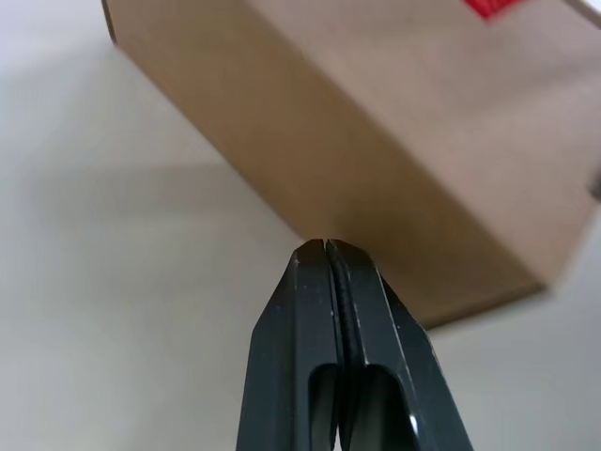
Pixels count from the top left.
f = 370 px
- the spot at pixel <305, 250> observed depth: 78 mm
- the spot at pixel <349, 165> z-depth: 76 mm
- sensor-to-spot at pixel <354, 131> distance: 71 mm
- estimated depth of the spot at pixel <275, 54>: 73 mm
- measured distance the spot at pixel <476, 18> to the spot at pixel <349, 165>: 51 mm
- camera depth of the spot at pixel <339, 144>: 74 mm
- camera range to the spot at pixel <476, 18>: 88 mm
